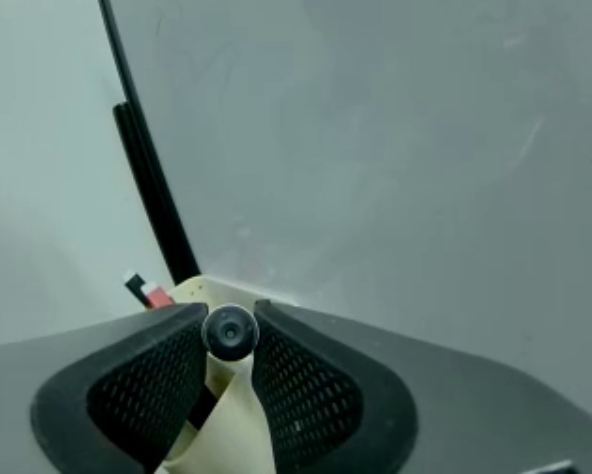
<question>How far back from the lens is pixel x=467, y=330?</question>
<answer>11.0 cm</answer>
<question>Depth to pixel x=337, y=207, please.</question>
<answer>12.1 cm</answer>
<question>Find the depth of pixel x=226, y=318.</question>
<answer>10.4 cm</answer>
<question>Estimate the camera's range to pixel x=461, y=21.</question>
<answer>6.2 cm</answer>
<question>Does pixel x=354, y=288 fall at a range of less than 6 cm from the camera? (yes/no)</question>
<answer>no</answer>
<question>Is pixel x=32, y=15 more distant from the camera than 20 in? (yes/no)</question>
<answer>no</answer>
